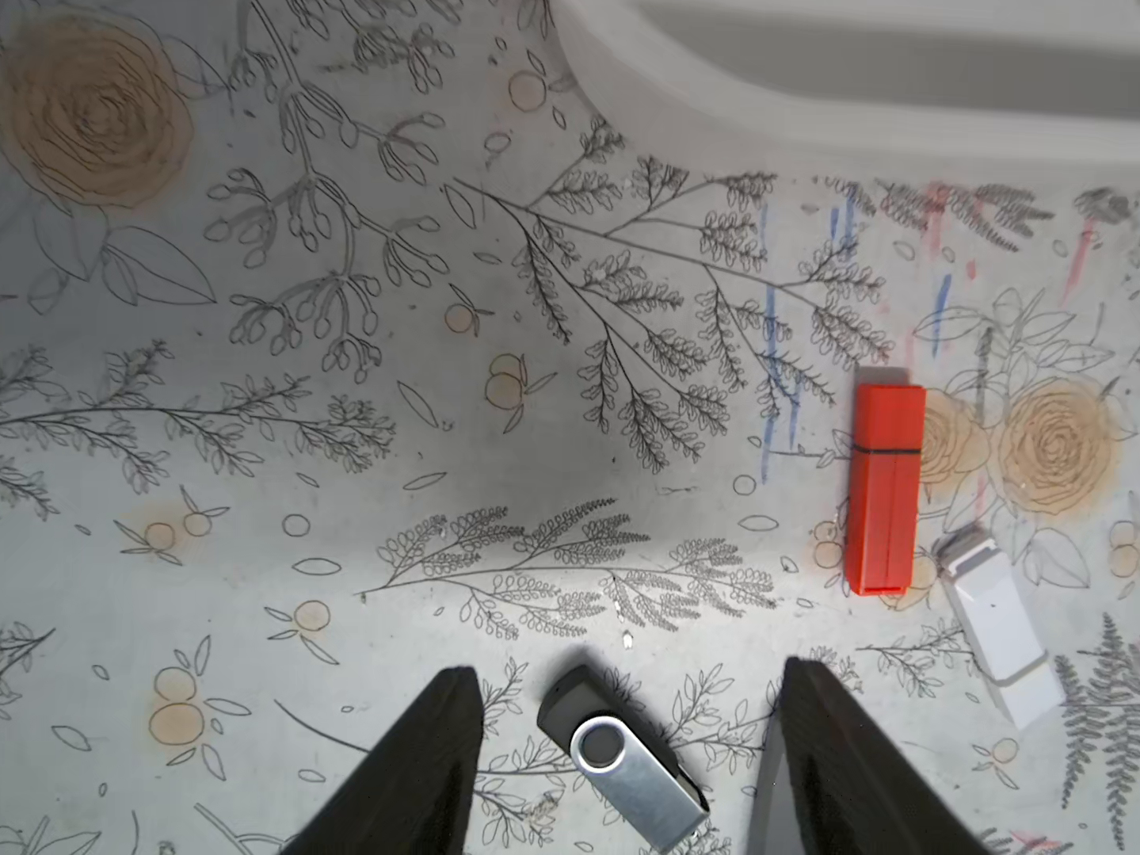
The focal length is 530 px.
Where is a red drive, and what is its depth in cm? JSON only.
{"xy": [885, 479], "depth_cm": 14.5}
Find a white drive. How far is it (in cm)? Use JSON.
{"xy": [1000, 627], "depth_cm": 15.5}
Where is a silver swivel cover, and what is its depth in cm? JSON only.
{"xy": [622, 755], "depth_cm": 14.1}
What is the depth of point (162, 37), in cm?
11.9
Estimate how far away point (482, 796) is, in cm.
14.9
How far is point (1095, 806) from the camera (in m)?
0.176
